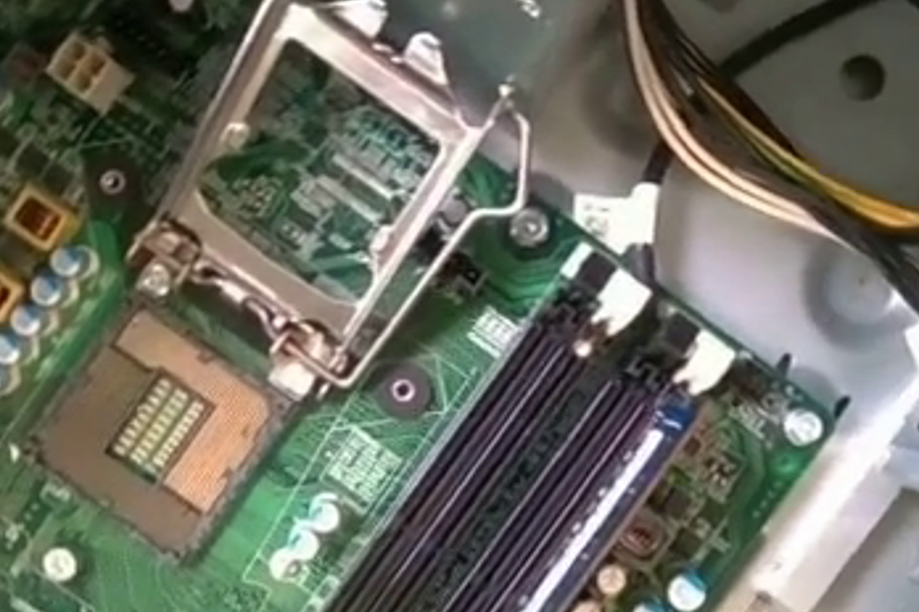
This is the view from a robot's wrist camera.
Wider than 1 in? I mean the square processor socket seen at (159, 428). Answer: Yes
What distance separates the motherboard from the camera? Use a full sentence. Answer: The distance from the camera to the motherboard is 8.7 in.
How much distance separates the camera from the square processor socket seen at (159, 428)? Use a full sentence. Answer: The square processor socket seen at (159, 428) sits 8.7 in from the camera.
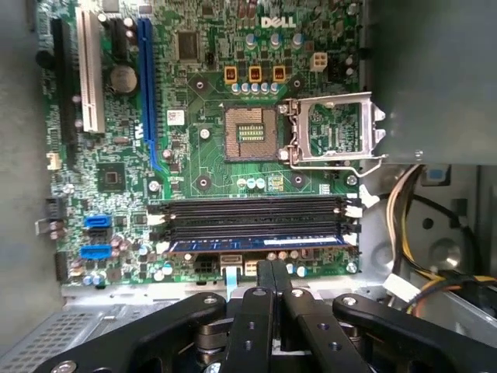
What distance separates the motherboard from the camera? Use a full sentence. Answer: The distance from the camera to the motherboard is 9.5 in.
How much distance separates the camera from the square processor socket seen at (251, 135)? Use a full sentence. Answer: The square processor socket seen at (251, 135) sits 9.4 in from the camera.
